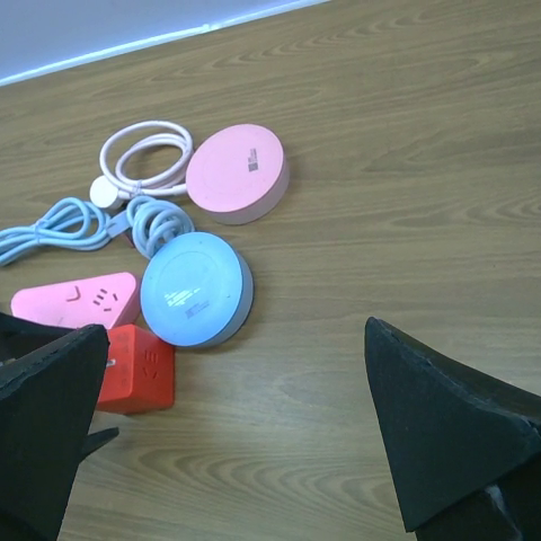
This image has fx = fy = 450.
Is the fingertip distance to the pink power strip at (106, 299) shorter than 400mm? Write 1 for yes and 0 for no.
1
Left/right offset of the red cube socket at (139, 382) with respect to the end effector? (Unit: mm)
Left by 81mm
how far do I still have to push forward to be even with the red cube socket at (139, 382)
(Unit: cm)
About 7.8cm
